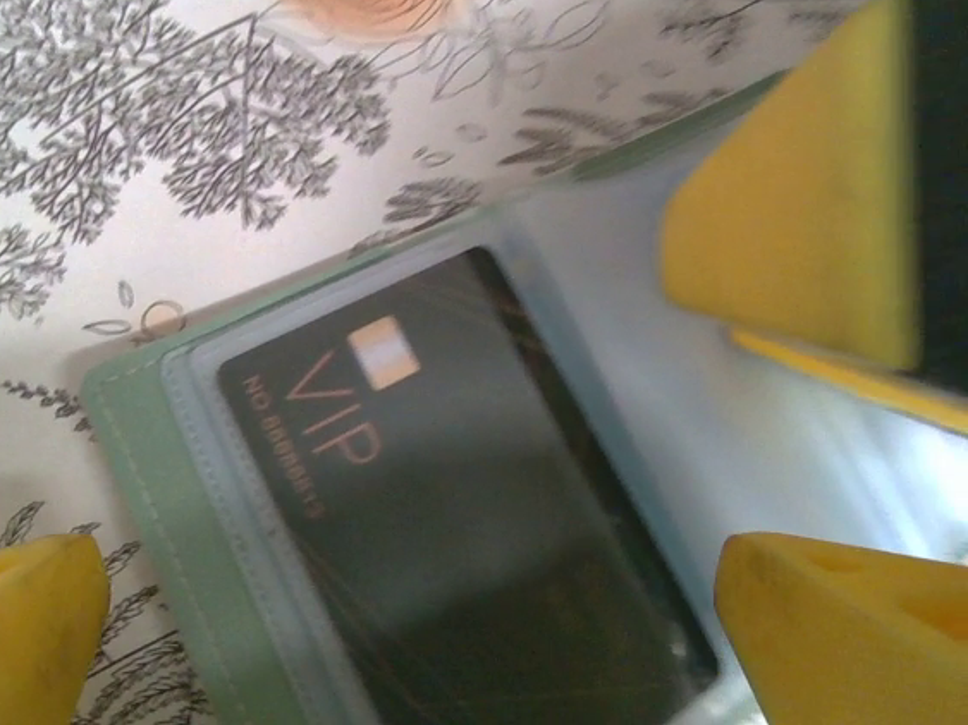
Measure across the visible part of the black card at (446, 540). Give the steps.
Physical span ≈ 5.2 cm
Edges: (325, 602), (606, 461)
Span in pixels = √((606 − 325)² + (602 − 461)²) = 314 px
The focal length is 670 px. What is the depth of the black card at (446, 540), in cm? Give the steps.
Depth = focal length × physical span / span in pixels = 670 × 5.2 / 314 = 11.1 cm
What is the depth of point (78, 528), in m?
0.11
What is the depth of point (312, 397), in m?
0.11
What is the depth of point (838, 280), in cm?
6.0
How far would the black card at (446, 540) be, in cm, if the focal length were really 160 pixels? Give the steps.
Depth = focal length × physical span / span in pixels = 160 × 5.2 / 314 = 2.6 cm
